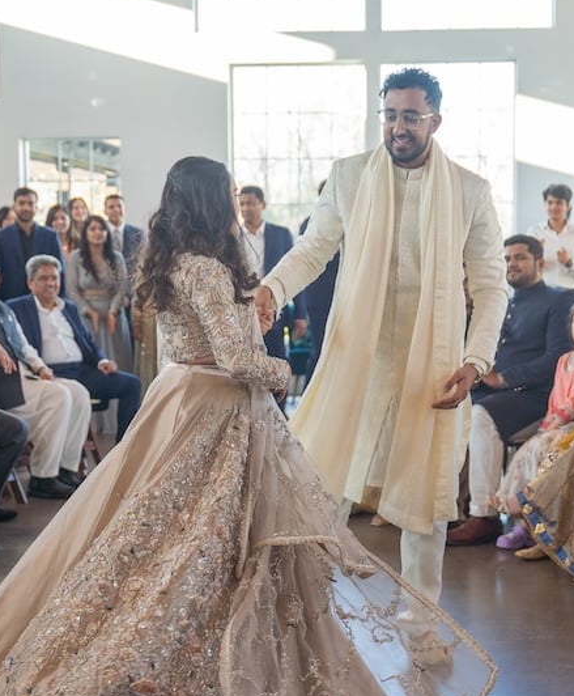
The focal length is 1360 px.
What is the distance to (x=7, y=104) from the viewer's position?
40.4ft

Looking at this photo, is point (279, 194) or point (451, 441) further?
point (279, 194)

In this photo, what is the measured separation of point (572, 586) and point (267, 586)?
2248 millimetres

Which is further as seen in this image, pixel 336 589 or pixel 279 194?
pixel 279 194

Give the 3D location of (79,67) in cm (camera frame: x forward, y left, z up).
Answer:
(1223, 188, 253)

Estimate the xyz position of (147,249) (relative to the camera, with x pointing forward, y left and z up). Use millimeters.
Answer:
(3346, 345, 243)

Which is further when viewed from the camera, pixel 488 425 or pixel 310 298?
pixel 310 298

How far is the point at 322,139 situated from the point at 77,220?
9.19 ft

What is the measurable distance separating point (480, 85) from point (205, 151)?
253 cm

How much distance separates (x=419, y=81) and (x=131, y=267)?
596 cm

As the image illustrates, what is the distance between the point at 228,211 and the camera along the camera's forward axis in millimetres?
3303

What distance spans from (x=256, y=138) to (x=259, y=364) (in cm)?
943

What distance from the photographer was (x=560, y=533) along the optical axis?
5.33 meters

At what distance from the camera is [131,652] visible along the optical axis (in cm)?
289

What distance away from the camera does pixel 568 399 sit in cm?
595

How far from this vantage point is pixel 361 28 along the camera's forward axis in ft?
40.0

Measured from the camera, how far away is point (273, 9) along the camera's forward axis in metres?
12.3

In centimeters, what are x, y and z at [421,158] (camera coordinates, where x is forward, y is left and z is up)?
(395, -39, 55)

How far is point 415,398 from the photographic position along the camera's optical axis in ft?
12.8

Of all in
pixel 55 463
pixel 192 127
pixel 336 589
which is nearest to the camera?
pixel 336 589

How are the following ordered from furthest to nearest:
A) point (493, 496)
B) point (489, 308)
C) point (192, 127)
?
point (192, 127) → point (493, 496) → point (489, 308)

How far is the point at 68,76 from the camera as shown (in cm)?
1225

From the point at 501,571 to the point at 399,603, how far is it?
2.06 m
